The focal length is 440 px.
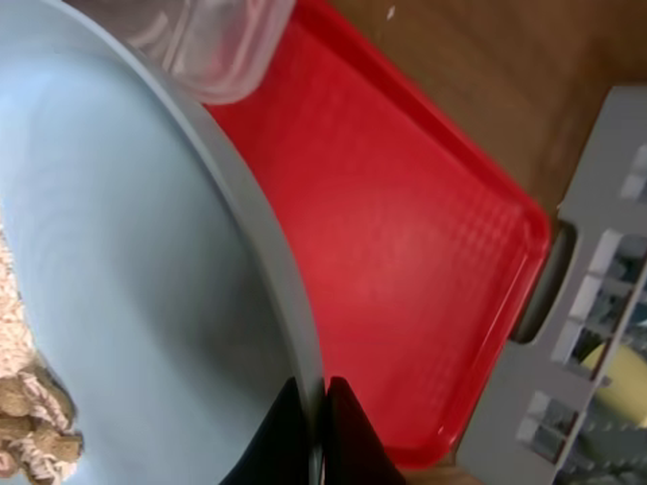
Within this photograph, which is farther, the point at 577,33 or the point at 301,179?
the point at 577,33

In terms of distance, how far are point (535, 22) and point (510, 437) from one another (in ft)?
1.400

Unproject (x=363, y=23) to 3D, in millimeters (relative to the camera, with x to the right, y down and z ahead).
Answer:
(28, -153, 304)

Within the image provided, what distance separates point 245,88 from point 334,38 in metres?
0.069

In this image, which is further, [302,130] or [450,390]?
[450,390]

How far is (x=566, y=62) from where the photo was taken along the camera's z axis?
0.443m

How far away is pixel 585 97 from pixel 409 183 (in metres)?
0.270

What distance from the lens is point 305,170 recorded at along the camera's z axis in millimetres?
304

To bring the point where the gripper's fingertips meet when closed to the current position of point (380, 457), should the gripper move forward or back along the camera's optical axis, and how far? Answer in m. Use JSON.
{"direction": "back", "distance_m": 0.034}

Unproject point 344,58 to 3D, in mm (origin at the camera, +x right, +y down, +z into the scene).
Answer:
(14, -125, 296)

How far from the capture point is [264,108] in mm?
277

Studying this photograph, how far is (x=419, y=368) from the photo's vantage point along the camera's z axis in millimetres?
431

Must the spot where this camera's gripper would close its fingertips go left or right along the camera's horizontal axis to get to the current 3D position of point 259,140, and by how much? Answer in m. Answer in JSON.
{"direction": "left", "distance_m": 0.039}

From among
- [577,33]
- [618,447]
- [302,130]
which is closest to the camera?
[302,130]

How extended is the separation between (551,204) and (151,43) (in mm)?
441

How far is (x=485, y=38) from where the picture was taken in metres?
0.372

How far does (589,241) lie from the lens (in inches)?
18.48

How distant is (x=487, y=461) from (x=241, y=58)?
48.9 cm

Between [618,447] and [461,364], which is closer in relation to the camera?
[461,364]

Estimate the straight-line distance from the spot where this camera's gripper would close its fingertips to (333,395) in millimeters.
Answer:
16

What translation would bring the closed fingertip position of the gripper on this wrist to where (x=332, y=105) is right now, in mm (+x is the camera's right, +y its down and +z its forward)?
(8, -129, 208)

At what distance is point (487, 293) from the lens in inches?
18.19

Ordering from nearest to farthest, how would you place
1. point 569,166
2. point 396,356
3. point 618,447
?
point 396,356
point 569,166
point 618,447

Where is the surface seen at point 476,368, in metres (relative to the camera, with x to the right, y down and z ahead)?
(0.168, 0.138, 0.479)

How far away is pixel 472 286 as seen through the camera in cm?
44.5

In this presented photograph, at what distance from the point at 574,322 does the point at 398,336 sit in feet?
0.682

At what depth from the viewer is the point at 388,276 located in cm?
37.5
